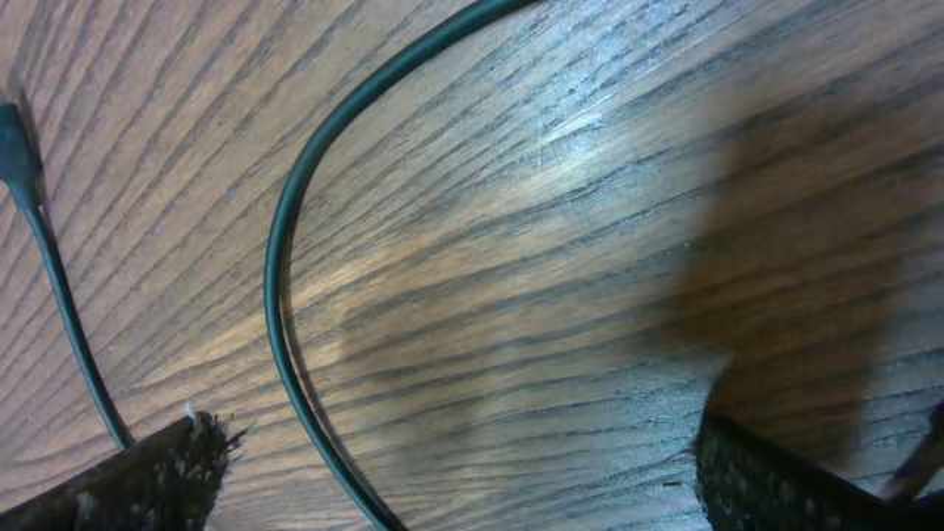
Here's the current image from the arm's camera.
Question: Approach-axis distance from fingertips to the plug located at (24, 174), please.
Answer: 8 cm.

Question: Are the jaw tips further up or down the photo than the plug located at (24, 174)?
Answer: Down.

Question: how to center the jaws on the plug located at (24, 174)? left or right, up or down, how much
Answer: 15 cm left / 3 cm up.

